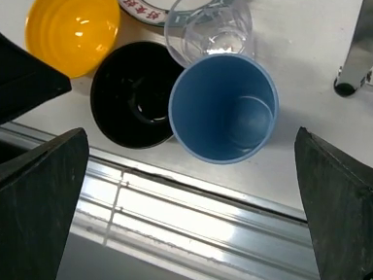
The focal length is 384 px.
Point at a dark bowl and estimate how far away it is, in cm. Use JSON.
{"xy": [135, 95], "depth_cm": 44.3}
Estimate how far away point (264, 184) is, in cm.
40.4
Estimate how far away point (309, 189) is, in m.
0.132
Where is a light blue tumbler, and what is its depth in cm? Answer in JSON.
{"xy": [224, 107], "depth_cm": 41.0}
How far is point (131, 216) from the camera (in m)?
0.437
